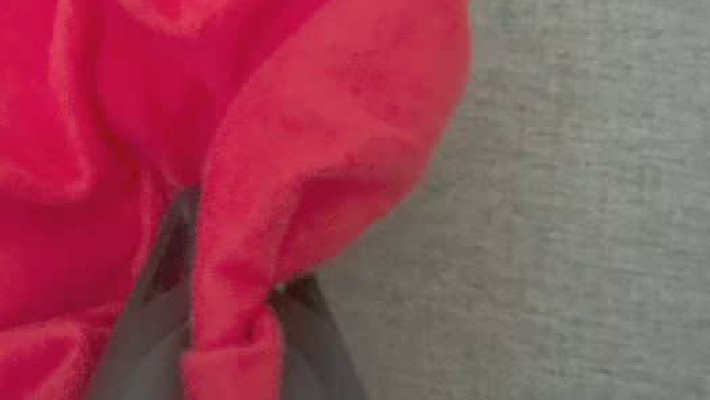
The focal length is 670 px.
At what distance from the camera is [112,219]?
4.08 inches

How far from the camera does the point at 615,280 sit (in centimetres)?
10.6

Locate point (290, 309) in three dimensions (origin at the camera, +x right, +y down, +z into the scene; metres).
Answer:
(-0.008, 0.013, 0.081)

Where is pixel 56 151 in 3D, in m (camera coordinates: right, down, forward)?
(-0.047, -0.008, 0.101)

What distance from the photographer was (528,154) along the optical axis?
4.31 inches

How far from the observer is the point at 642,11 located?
113 mm

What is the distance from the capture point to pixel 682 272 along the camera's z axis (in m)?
0.105

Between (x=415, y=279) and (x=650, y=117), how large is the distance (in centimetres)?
4.4

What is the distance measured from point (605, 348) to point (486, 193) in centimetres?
2.8

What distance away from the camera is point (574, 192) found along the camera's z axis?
10.8 cm

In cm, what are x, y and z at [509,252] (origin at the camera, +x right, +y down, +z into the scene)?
(2.3, 0.8, 10.7)

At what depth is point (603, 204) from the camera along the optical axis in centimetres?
10.8

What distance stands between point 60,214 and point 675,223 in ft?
0.308

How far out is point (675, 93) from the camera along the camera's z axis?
110mm

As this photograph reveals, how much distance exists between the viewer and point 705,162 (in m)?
0.108

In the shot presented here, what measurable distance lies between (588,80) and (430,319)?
0.045 meters

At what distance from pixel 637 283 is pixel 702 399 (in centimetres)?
1.8
